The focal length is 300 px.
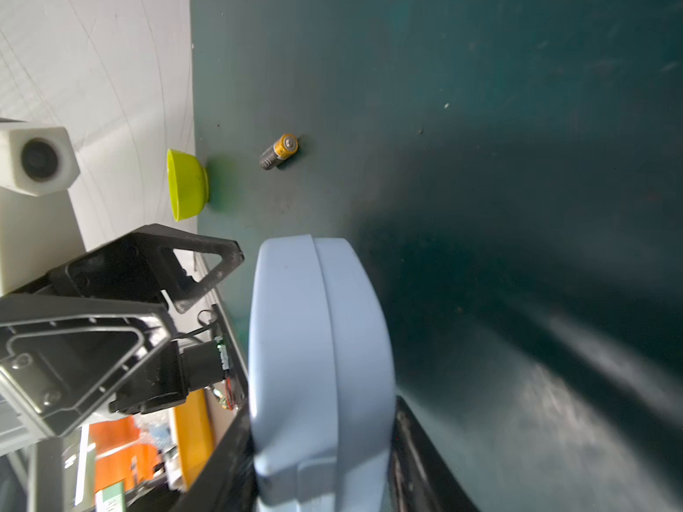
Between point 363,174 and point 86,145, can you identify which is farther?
point 86,145

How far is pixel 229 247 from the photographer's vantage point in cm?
19.2

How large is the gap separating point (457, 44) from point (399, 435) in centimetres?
12.8

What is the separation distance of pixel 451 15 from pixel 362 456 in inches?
5.75

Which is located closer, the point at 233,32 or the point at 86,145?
the point at 233,32

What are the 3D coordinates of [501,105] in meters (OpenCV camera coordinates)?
(0.055, -0.049, 0.107)

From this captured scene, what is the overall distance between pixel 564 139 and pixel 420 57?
6.7 centimetres

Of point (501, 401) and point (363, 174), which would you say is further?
point (363, 174)

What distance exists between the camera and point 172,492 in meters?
2.46

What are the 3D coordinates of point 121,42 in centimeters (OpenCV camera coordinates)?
(-34.6, -31.3, 42.8)

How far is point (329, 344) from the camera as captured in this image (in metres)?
0.08

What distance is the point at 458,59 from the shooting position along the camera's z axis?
11.7cm

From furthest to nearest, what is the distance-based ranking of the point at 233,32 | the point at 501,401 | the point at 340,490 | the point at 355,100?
1. the point at 233,32
2. the point at 355,100
3. the point at 501,401
4. the point at 340,490

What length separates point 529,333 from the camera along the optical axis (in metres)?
0.11

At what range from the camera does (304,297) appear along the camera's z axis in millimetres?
87

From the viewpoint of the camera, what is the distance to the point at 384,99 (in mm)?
148

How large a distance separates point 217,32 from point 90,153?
0.32 metres

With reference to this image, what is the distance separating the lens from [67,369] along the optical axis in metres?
0.12

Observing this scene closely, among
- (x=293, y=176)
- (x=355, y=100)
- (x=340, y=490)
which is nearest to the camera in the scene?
(x=340, y=490)

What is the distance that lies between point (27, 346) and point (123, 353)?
0.04 meters

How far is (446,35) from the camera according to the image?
0.391 feet

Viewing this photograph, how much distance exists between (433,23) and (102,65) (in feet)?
1.80

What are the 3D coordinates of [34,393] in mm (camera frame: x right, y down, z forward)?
(-135, 57, 120)
